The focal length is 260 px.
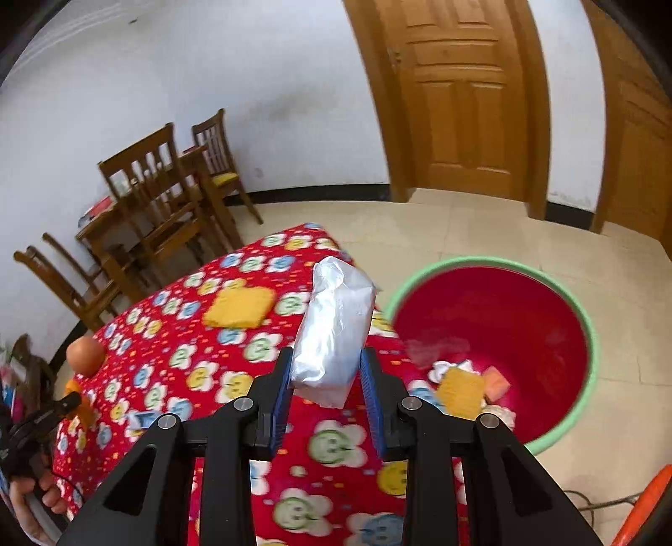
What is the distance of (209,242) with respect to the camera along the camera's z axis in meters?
1.305

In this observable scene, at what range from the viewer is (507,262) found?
265 mm

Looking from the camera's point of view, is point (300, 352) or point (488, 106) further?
point (488, 106)

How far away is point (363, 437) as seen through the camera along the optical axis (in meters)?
0.153

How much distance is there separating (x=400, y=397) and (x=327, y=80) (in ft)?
5.470

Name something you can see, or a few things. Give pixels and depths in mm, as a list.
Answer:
- silver plastic packet (334, 324): 106 mm
- door (462, 97): 1045 mm

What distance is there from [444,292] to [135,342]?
444mm

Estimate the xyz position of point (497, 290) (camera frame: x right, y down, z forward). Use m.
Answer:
(0.218, 0.004, 0.287)

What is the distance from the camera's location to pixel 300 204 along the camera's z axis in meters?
1.929

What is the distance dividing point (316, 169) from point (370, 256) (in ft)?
2.910

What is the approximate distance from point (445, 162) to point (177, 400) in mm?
1754

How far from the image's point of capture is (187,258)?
1.794 metres

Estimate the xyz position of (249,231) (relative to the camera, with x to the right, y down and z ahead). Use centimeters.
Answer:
(-60.1, -41.9, 183.1)

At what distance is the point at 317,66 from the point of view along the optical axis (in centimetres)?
111.7

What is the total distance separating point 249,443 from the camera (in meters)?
0.061

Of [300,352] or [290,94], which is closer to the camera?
[300,352]

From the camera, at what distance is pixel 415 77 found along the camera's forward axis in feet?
3.596

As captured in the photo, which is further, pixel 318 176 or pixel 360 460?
pixel 318 176
